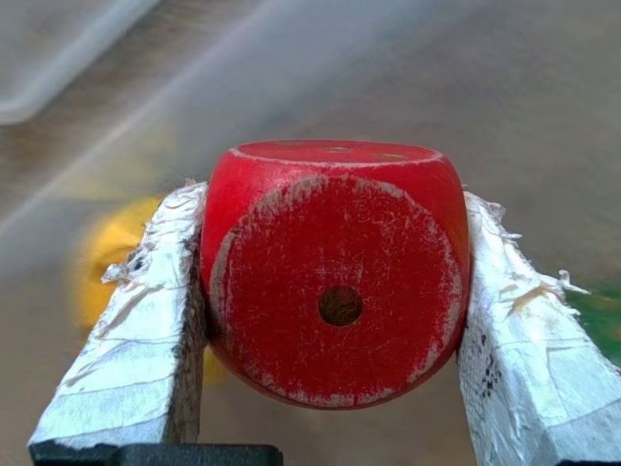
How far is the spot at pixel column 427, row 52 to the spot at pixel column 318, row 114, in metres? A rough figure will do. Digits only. 0.04
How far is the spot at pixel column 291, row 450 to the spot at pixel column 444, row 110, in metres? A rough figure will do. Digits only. 0.15
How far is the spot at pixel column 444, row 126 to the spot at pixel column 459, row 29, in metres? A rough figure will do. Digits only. 0.03
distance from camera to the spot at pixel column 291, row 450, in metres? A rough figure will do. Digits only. 0.22
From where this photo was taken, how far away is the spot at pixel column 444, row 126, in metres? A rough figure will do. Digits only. 0.18
